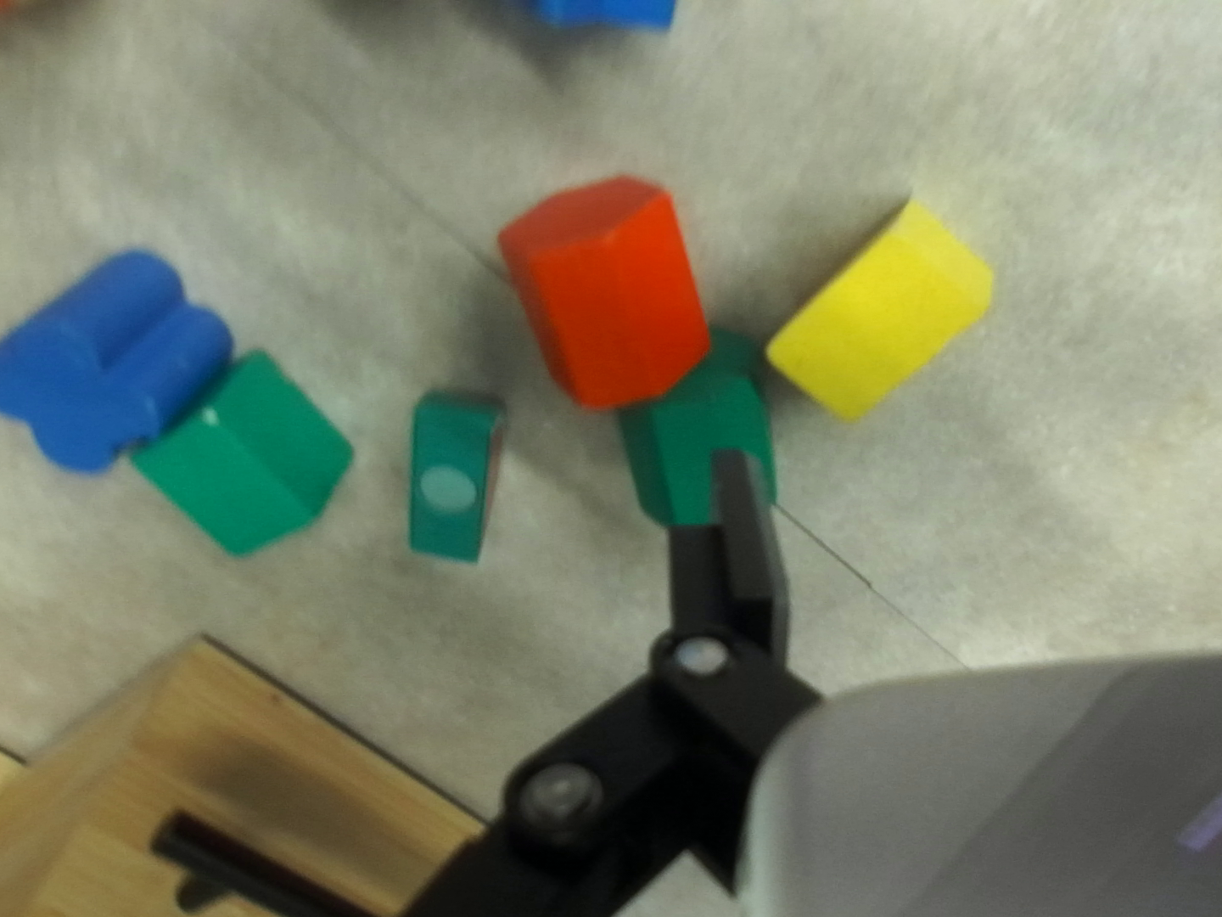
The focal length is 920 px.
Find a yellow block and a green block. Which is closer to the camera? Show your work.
Yellow block: at (905, 297), depth ≈ 19.3 cm
Green block: at (249, 463), depth ≈ 23.7 cm
Depths: 19.3 < 23.7
Answer: yellow block
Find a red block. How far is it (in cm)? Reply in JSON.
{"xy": [595, 250], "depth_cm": 19.1}
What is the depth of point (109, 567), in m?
0.32
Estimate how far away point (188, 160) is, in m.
0.23
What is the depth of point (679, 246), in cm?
20.3
